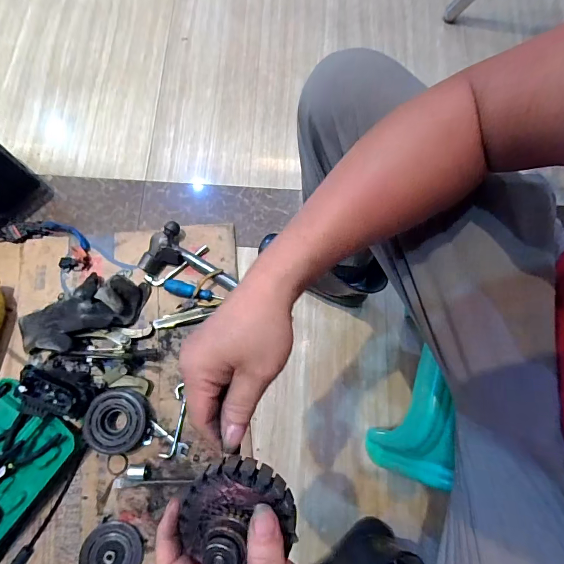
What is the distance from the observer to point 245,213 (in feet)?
2.728

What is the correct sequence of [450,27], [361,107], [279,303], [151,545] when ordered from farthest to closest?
[450,27] → [151,545] → [361,107] → [279,303]

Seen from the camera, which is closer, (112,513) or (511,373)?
(511,373)

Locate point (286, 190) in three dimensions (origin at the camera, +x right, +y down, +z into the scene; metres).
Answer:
(0.011, -0.219, 0.861)

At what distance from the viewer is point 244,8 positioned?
1.006 m

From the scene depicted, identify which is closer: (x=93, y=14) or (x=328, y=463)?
(x=328, y=463)

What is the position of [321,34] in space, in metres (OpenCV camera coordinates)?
(0.115, -0.713, 1.039)

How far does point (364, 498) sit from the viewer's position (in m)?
0.692

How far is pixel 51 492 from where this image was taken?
0.665 metres

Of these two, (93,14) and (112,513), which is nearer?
(112,513)

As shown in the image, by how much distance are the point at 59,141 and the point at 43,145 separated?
0.115 feet

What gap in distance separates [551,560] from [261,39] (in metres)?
1.204

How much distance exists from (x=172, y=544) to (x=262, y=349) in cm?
14.2

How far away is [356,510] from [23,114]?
114.1cm

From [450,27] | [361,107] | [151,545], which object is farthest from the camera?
[450,27]

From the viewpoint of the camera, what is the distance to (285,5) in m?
0.979

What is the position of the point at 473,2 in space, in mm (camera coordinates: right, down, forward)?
(540, -789, 1018)

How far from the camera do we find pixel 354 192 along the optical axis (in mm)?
272

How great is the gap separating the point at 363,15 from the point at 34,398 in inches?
48.24

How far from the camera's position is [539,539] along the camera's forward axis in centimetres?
32.7

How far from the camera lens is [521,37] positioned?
1099 mm

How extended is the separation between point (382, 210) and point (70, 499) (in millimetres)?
758

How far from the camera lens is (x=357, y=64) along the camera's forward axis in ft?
1.141
